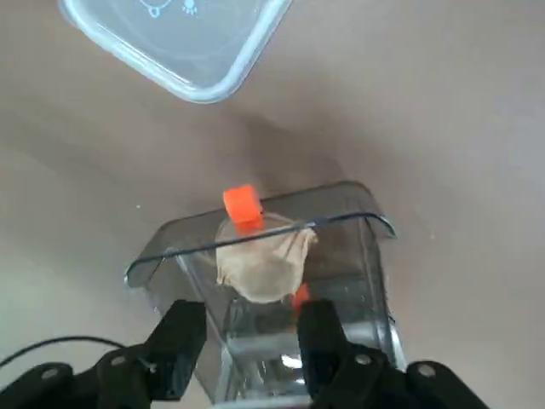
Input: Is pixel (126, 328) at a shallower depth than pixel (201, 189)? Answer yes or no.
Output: no
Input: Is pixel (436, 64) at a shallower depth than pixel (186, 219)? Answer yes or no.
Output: yes
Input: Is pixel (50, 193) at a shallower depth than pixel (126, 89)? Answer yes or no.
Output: no
